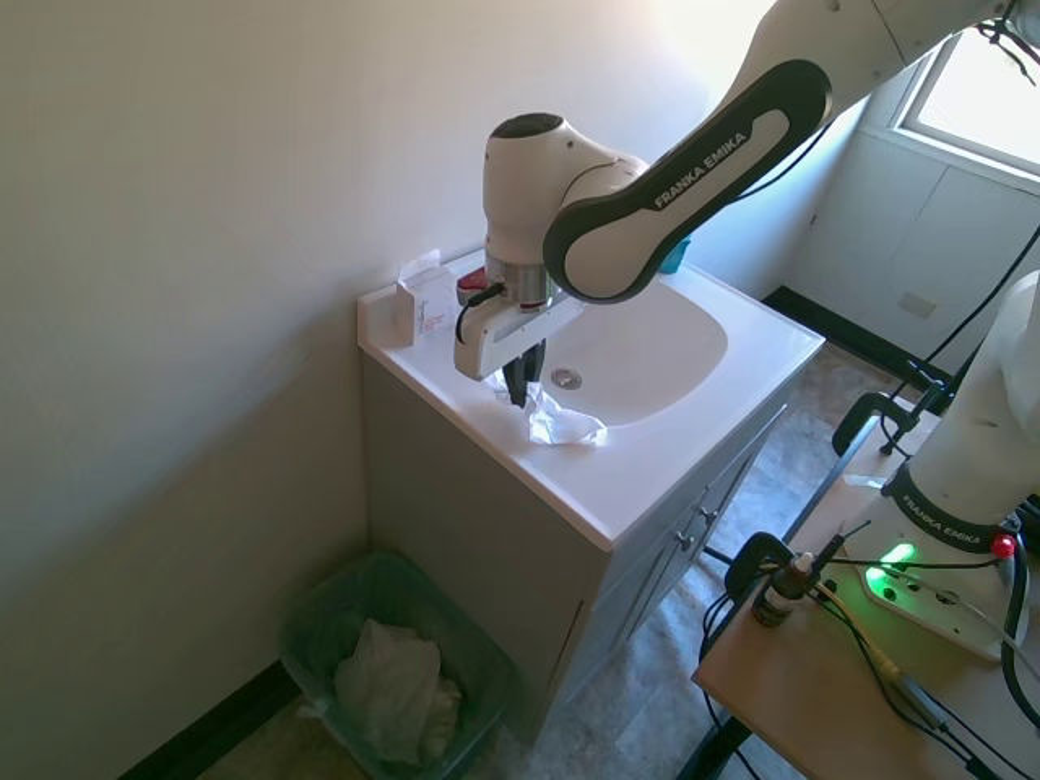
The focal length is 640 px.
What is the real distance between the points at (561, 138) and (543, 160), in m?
0.03
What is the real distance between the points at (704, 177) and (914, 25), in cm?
17.2
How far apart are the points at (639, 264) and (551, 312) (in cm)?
22.1
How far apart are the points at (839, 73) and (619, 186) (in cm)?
18.5
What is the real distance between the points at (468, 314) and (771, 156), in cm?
31.8
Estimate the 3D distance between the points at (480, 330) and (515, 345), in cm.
7.2
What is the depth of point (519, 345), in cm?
73.6
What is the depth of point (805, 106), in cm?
47.3
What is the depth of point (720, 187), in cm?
50.9
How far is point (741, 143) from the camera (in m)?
0.49
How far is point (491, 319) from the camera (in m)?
0.68
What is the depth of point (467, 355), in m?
0.69
